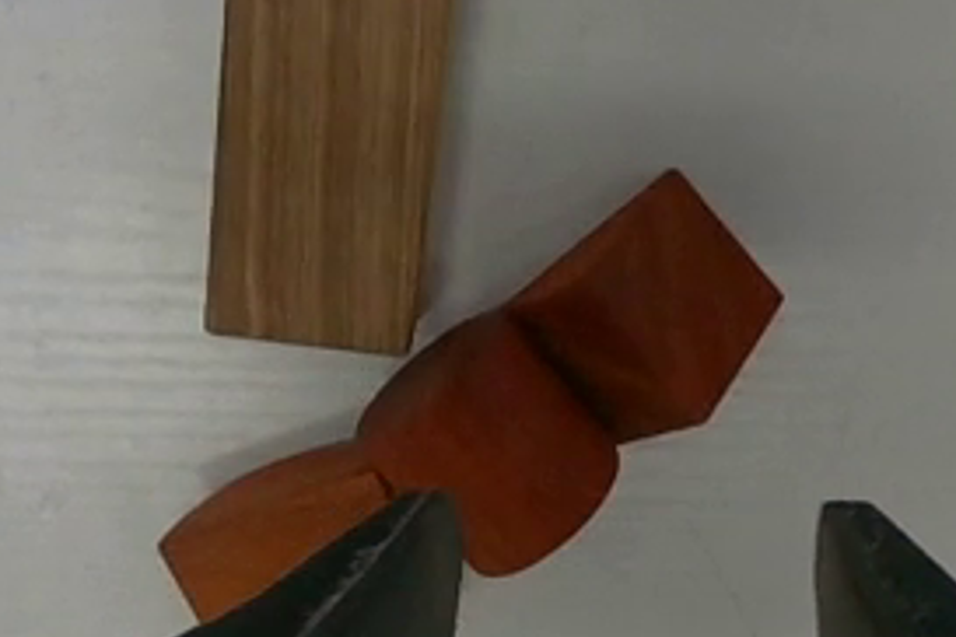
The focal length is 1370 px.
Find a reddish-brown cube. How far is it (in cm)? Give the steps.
Location: (649, 299)
Opposite edges: (572, 390), (743, 246)
Span in the image = √((743 − 572)² + (390 − 246)²) = 224 px
Real span ≈ 3.5 cm
Depth = focal length × real span / span in the image = 1370 × 3.5 / 224 = 21.4 cm
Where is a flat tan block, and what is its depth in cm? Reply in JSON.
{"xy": [334, 131], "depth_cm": 19.0}
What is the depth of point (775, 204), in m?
0.22
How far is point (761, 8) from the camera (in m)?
0.21
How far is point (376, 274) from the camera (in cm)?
19.8
